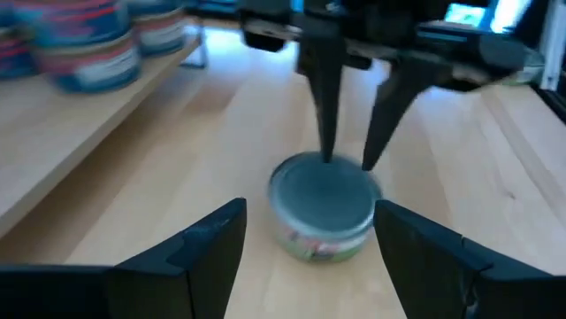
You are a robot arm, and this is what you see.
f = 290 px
> Imagine arms parked at each side of the frame. Which arm, left or right, would need to stretch more to reach the tuna tin at column 97, row 67?
right
> Suppose the picture is shown in a mirror. Does the blue-labelled salmon tin at column 65, row 22 then appear on the left?
no
> If the robot was trying to centre the blue-labelled salmon tin at column 65, row 22, did its aim overshoot to the left?
no
